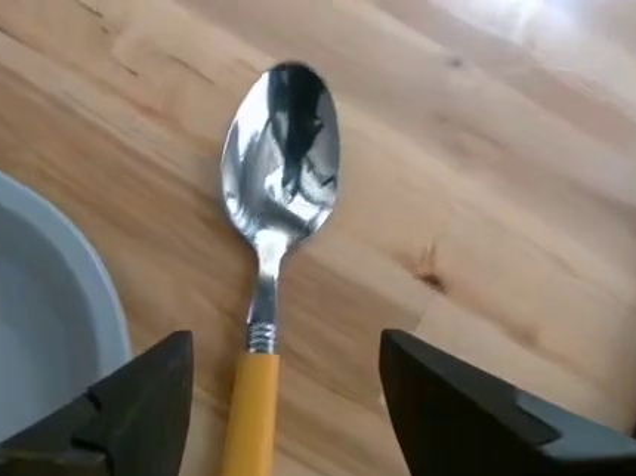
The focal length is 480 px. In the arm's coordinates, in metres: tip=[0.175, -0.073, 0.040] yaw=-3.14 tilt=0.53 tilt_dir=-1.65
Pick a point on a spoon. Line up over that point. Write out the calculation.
Spoon: pixel (283, 141)
Where the gripper would land: (274, 348)
Offset right in the picture ≈ 0.002 m
Offset up in the picture ≈ 0.070 m
Picture right, in the arm's axes = (cos(yaw), sin(yaw)) = (cos(-3.14), sin(-3.14)) = (-1.000, -0.002)
Picture up, in the arm's axes = (-sin(yaw), cos(yaw)) = (0.002, -1.000)
Move = offset right * picture right + offset up * picture up = 0.002 * (-1.000, -0.002) + 0.070 * (0.002, -1.000) = (-0.002, -0.070) m
Target = tip + move = (0.175, -0.073) + (-0.002, -0.070) = (0.173, -0.143) m
Length of the move = sqrt((-0.002)^2 + (-0.070)^2) = 0.070 m
Lined up before the move (within 0.02 m)? 0.070 >= 0.02, so no
